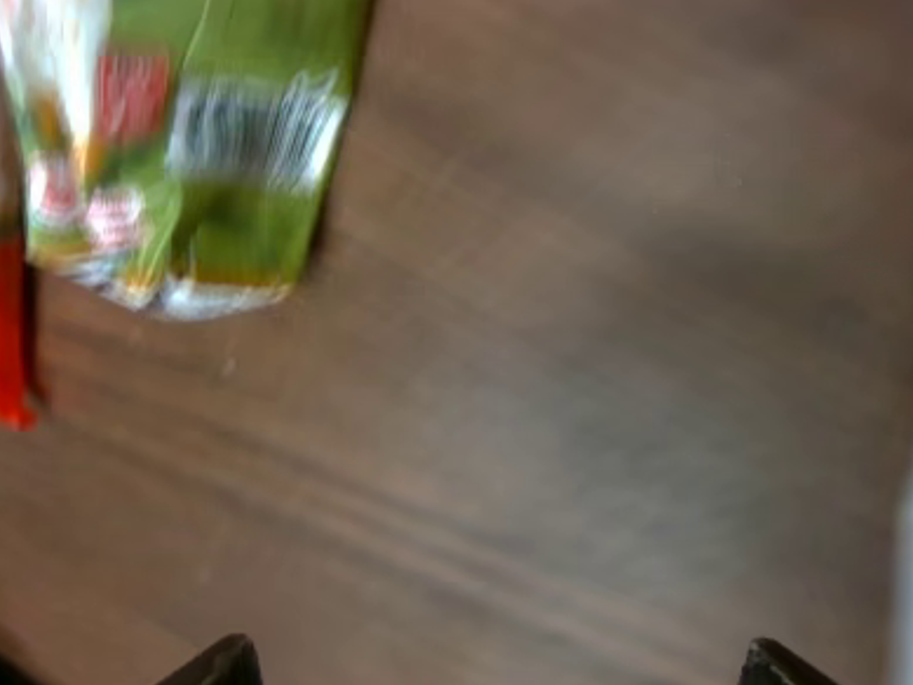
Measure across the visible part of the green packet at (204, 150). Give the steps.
Real span ≈ 5.9 cm
Edges: (22, 150), (334, 150)
Apparent span = 334 - 22 = 312 px
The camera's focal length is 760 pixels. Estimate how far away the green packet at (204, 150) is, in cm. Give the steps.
Distance = focal length * real span / apparent span = 760 * 5.9 / 312 = 14.4 cm
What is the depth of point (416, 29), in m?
0.151
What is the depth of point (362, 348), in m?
0.188
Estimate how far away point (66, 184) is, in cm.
13.8
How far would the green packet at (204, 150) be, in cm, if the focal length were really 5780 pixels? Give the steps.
Distance = focal length * real span / apparent span = 5780 * 5.9 / 312 = 109.3 cm
